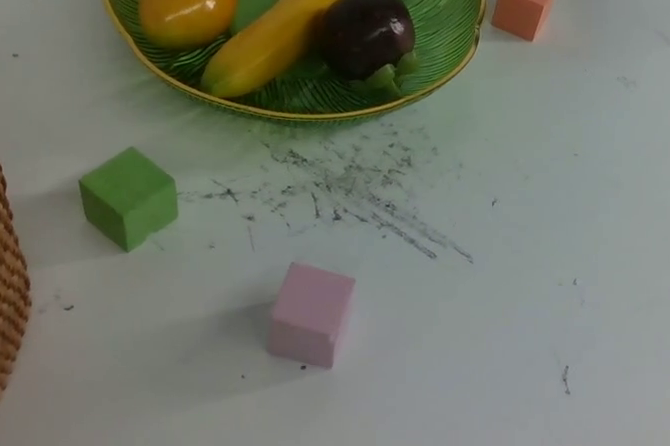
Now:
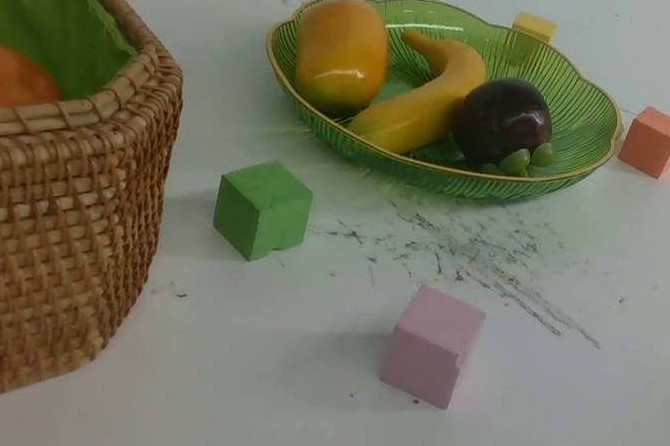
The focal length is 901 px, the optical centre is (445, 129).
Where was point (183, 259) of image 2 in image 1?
[63, 266]
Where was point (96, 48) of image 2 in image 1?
out of view
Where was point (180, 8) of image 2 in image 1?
out of view
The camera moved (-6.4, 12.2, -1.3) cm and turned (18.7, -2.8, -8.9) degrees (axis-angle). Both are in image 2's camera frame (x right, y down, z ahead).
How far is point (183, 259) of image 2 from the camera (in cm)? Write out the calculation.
Match in image 1: (63, 266)
Lens distortion: small
Without the rotation = (63, 266) rotated by (-18.7, 2.8, 8.9) degrees = (38, 521)
Shift in y = 521 − 259 = 262 px
Pixels from centre = 521 − 129 = 392 px
Depth = (focal length × move down − pixels from centre × move ahead) ÷ shift = (901 × 12.2 − 392 × (-1.3)) ÷ 262 = (10992.2 − (-509.6)) ÷ 262 = 11501.8 ÷ 262 = 43.9 cm
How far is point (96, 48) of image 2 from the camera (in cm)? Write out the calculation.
Match in image 1: out of view, so can't triangulate
Depth ≈ 37.8 cm
